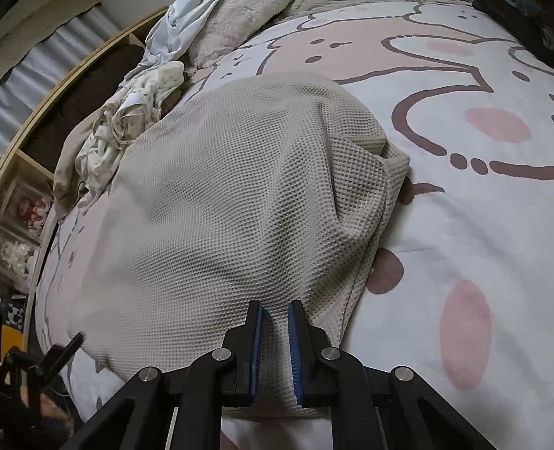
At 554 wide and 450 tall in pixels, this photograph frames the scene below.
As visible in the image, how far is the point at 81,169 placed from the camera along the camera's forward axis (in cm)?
38.1

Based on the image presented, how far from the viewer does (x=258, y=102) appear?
0.509 ft

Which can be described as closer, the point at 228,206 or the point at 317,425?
the point at 317,425

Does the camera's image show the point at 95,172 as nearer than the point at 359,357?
No

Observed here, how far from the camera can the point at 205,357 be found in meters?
0.07

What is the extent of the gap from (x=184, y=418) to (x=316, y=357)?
48mm

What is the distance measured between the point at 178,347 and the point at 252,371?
0.230ft

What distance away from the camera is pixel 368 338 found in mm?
90

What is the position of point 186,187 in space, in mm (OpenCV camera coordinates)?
(-60, -26, 150)

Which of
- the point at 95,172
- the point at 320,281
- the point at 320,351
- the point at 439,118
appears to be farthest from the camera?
the point at 95,172

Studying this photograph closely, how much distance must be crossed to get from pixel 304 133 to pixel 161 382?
0.432ft

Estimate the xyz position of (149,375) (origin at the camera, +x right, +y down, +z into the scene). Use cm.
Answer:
(-4.3, 4.9, 6.0)

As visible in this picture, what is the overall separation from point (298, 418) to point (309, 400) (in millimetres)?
42

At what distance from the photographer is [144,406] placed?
0.05 meters

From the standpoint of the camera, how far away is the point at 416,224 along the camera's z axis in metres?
0.10

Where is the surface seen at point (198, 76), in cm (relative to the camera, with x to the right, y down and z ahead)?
(-19.5, -38.0, 49.6)

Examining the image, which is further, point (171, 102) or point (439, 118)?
point (171, 102)

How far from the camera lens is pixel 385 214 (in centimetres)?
10.9

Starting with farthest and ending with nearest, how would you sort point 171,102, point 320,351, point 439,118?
point 171,102 > point 439,118 > point 320,351

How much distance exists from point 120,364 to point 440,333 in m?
0.20

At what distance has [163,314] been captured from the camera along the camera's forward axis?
128 millimetres

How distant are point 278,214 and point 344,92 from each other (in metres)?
0.11

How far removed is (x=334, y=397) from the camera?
0.06 metres
